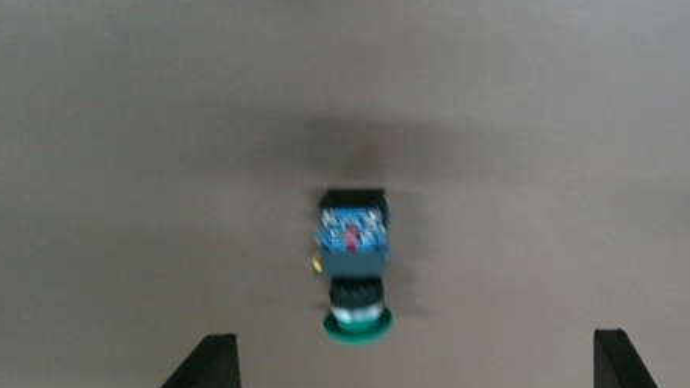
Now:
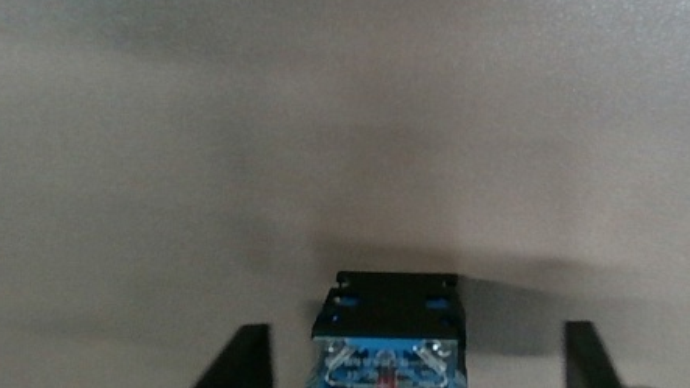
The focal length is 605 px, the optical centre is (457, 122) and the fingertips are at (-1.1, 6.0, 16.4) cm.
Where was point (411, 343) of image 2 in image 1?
[366, 213]
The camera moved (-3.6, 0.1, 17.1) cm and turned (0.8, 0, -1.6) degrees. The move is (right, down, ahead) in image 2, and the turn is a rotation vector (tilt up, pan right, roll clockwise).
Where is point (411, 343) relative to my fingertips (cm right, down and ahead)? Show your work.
In image 1: (366, 213)
Lens distortion: small
Without the rotation = (366, 213) rotated by (-0.8, 0, 1.6) degrees = (363, 219)
Parallax in y = 219 - 343 = -124 px
Pixels from centre = 219 - 122 = 97 px
Depth = (focal length * move down - pixels from centre * move ahead) / parallax = (605 * 0.1 - 97 * 17.1) / (-124) = (60.5 - 1658.7) / (-124) = -1598.2 / (-124) = 12.9 cm
Right of the camera = (x - centre x) * depth / focal length = (411 - 457) * 12.9 / 605 = -1.0 cm
Down from the camera = (y - centre y) * depth / focal length = (343 - 122) * 12.9 / 605 = 4.7 cm
Offset = (right, down, depth) - fingertips = (-1.0, 4.7, 12.9) - (-1.1, 6.0, 16.4) = (0.1, -1.3, -3.5) cm
Between the fingers? maybe
